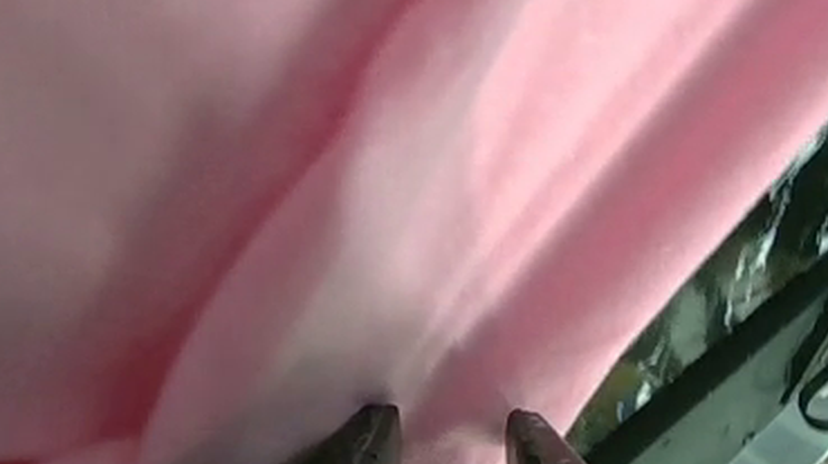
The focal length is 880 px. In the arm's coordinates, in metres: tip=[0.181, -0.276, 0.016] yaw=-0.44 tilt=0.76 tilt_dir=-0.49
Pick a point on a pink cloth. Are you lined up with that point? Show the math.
Pink cloth: pixel (191, 113)
Going straight down, the gripper lands at: (413, 400)
Offset right in the picture ≈ -0.023 m
Offset up in the picture ≈ 0.070 m
Picture right, in the arm's axes = (cos(yaw), sin(yaw)) = (cos(-0.44), sin(-0.44)) = (0.905, -0.426)
Picture up, in the arm's axes = (-sin(yaw), cos(yaw)) = (0.426, 0.905)
Move = offset right × picture right + offset up × picture up = -0.023 × (0.905, -0.426) + 0.070 × (0.426, 0.905) = (0.009, 0.073) m
New position = tip + move = (0.181, -0.276) + (0.009, 0.073) = (0.190, -0.203) m
Length of the move = √(0.009² + 0.073²) = 0.074 m
Lined up (within 0.02 m)? 0.074 ≥ 0.02, so no
